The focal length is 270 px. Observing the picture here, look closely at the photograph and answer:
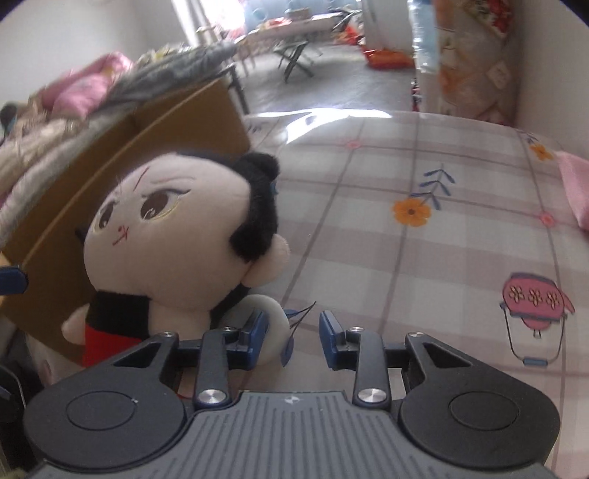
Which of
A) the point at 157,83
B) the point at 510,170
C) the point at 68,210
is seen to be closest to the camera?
the point at 68,210

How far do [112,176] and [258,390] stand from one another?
22.0 centimetres

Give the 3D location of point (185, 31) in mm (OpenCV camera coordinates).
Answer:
(-1151, -2363, 2058)

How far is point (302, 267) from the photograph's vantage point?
0.699 feet

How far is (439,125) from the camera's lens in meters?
0.285

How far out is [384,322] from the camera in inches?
6.60

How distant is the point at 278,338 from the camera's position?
0.165 m

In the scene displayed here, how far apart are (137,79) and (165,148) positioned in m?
0.830

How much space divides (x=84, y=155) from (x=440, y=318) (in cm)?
55.5

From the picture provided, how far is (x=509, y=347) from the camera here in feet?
0.419

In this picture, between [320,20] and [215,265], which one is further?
[320,20]

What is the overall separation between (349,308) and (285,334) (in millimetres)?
47

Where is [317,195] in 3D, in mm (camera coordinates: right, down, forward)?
(24, -55, 261)

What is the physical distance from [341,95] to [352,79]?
0.330 m

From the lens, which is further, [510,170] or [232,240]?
[510,170]

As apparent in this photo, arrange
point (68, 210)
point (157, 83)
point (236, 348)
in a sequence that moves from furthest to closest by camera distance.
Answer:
point (157, 83)
point (68, 210)
point (236, 348)

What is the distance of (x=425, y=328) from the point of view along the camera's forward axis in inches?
6.17

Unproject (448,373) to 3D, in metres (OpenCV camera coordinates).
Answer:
(0.042, 0.033, 0.061)

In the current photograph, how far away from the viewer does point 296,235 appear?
235 millimetres

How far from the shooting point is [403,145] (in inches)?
10.92

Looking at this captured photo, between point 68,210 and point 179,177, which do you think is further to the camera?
point 68,210

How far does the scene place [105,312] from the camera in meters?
0.127

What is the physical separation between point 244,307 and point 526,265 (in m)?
0.215
